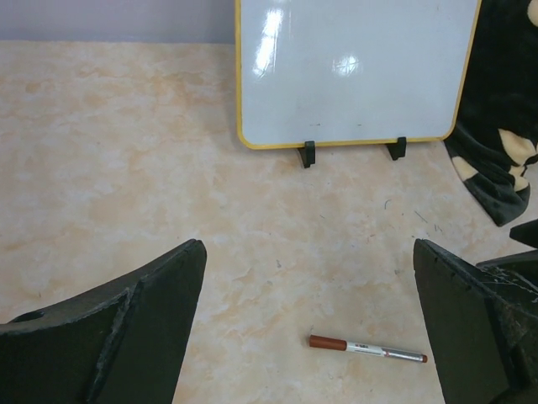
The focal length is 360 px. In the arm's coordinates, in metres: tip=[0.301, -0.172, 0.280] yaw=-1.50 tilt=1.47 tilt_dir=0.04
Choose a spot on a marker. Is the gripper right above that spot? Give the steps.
Marker: at (323, 342)
Where the gripper would land: (239, 366)
Offset right in the picture ≈ 0.084 m
Offset up in the picture ≈ 0.025 m
Picture right, in the arm's axes = (cos(yaw), sin(yaw)) = (cos(-1.50), sin(-1.50)) = (0.071, -0.997)
Picture up, in the arm's axes = (-sin(yaw), cos(yaw)) = (0.997, 0.071)
Move = offset right × picture right + offset up × picture up = 0.084 × (0.071, -0.997) + 0.025 × (0.997, 0.071) = (0.031, -0.082) m
Target = tip + move = (0.301, -0.172) + (0.031, -0.082) = (0.332, -0.254) m
Distance to move = √(0.031² + (-0.082)²) = 0.088 m
Lined up (within 0.02 m)? 0.088 ≥ 0.02, so no
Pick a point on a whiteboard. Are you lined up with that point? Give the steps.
Whiteboard: at (352, 65)
Where the gripper would land: (239, 366)
Offset right in the picture ≈ 0.099 m
Offset up in the picture ≈ 0.355 m
Picture right, in the arm's axes = (cos(yaw), sin(yaw)) = (cos(-1.50), sin(-1.50)) = (0.071, -0.997)
Picture up, in the arm's axes = (-sin(yaw), cos(yaw)) = (0.997, 0.071)
Move = offset right × picture right + offset up × picture up = 0.099 × (0.071, -0.997) + 0.355 × (0.997, 0.071) = (0.361, -0.073) m
Target = tip + move = (0.301, -0.172) + (0.361, -0.073) = (0.662, -0.245) m
Distance to move = √(0.361² + (-0.073)²) = 0.368 m
Lined up (within 0.02 m)? 0.368 ≥ 0.02, so no
